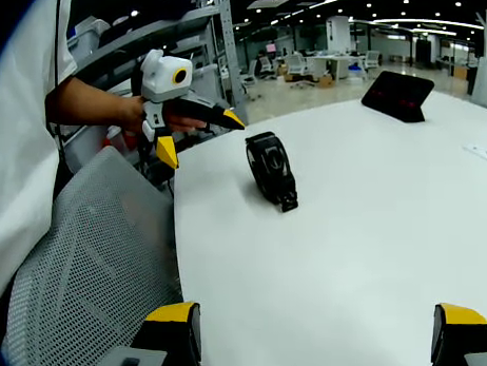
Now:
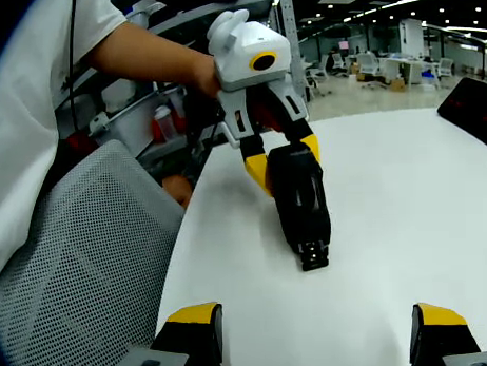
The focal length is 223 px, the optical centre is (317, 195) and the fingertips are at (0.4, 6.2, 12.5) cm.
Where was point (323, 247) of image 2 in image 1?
[295, 196]
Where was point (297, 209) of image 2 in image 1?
[274, 172]
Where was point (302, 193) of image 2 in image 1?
[278, 160]
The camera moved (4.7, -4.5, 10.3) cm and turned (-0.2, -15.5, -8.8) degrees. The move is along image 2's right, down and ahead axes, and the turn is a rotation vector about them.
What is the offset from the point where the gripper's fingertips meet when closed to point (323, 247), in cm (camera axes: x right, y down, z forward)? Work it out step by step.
Match in image 1: (295, 196)
Lens distortion: small
With the camera's turn undone = (295, 196) rotated by (0.2, 15.5, 8.8) degrees = (356, 196)
Disparity in y = 196 − 247 = -51 px
Pixels from centre = 196 − 195 = 1 px
Depth = (focal length × move down − pixels from centre × move ahead) ÷ disparity = (223 × (-4.5) − 1 × 10.3) ÷ (-51) = (-1003.5 − 10.3) ÷ (-51) = -1013.8 ÷ (-51) = 19.9 cm
Right of the camera ≈ 0.5 cm
Down from the camera ≈ 4.8 cm
From the fingertips = (right, down, depth) − fingertips = (0.5, 4.8, 19.9) − (0.4, 6.2, 12.5) = (0.1, -1.4, 7.4) cm
Between the fingers? no
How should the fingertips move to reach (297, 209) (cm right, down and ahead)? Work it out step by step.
Match in image 1: (274, 172)
Lens distortion: small
With the camera's turn undone = (274, 172) rotated by (0.2, 15.5, 8.8) degrees = (339, 170)
Disparity in x = 339 − 297 = 42 px
Pixels from centre = 339 − 317 = 22 px
Depth = (focal length × move right − pixels from centre × move ahead) ÷ disparity = (223 × 4.7 − 22 × 10.3) ÷ 42 = (1048.1 − 226.6) ÷ 42 = 821.5 ÷ 42 = 19.6 cm
Right of the camera = (x − centre x) × depth ÷ focal length = (297 − 317) × 19.6 ÷ 223 = -1.8 cm
Down from the camera = (y − centre y) × depth ÷ focal length = (209 − 195) × 19.6 ÷ 223 = 1.2 cm
From the fingertips = (right, down, depth) − fingertips = (-1.8, 1.2, 19.6) − (0.4, 6.2, 12.5) = (-2.2, -5.0, 7.1) cm
Between the fingers? no
